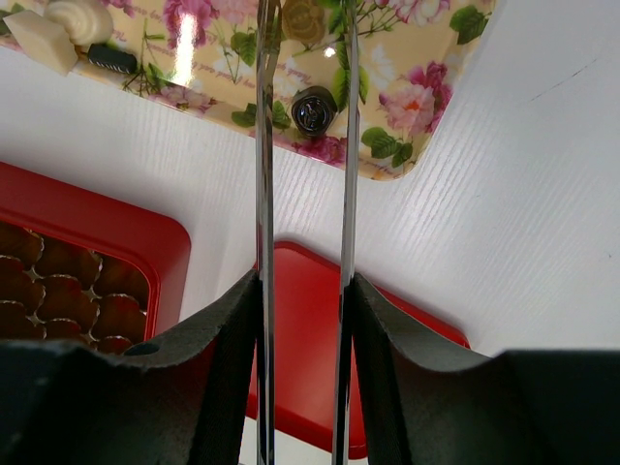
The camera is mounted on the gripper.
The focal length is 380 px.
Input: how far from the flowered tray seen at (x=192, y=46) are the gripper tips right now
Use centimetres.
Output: The flowered tray seen at (x=192, y=46) is located 16.4 cm from the end effector's fingertips.
